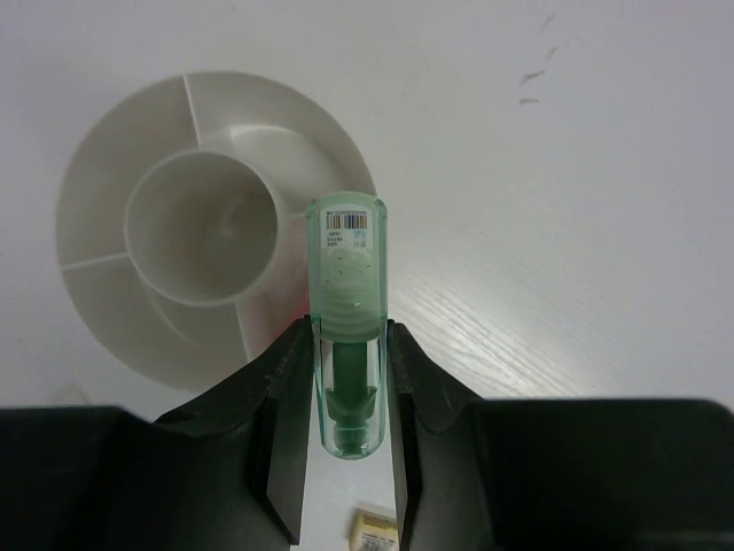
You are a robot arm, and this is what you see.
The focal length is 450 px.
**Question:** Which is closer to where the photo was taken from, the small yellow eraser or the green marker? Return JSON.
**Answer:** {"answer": "green marker"}

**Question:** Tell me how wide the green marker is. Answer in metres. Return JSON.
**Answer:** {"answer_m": 0.023}

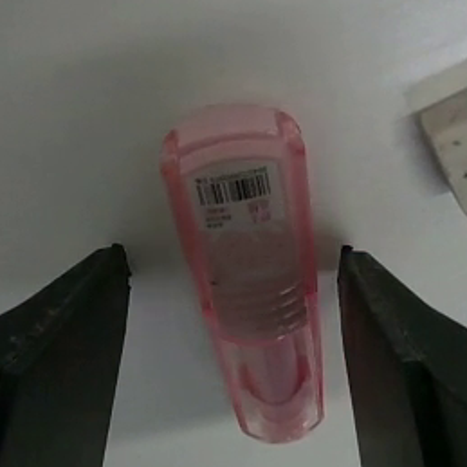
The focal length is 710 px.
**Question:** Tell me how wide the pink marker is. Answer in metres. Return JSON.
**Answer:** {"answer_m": 0.024}

